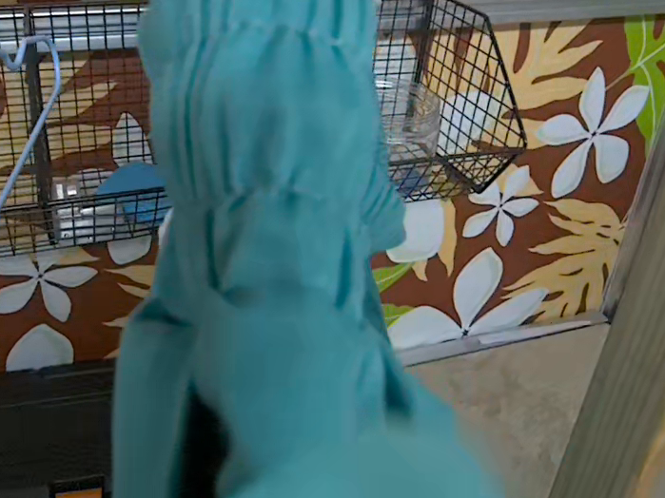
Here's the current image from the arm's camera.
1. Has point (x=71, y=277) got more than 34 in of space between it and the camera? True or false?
false
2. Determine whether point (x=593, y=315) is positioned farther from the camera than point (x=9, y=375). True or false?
true
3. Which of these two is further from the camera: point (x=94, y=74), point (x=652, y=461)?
point (x=94, y=74)
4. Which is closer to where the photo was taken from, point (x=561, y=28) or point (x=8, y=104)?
point (x=8, y=104)
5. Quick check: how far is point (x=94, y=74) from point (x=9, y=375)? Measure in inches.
approx. 11.4 in
